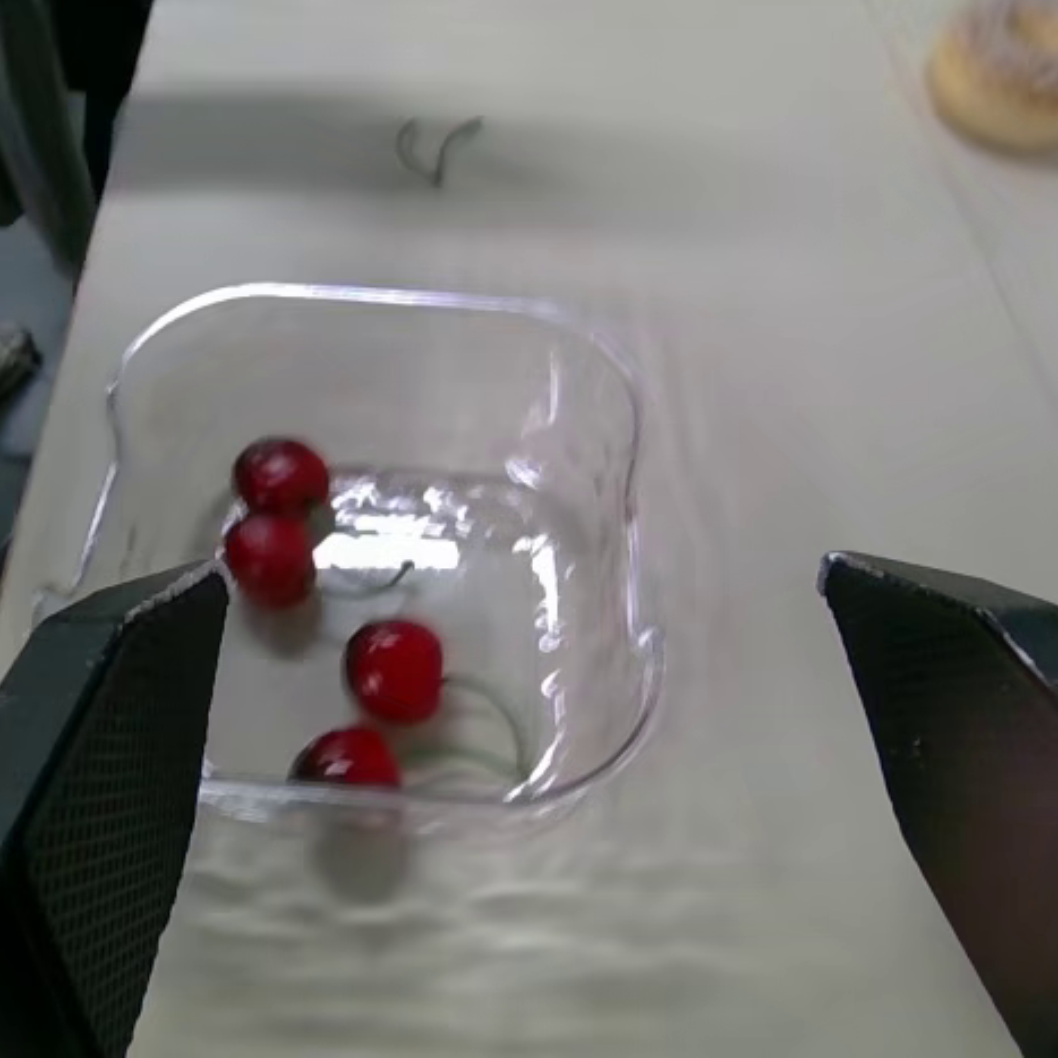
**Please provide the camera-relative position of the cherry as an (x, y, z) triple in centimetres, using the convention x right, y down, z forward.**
(-1.5, 4.0, 25.8)

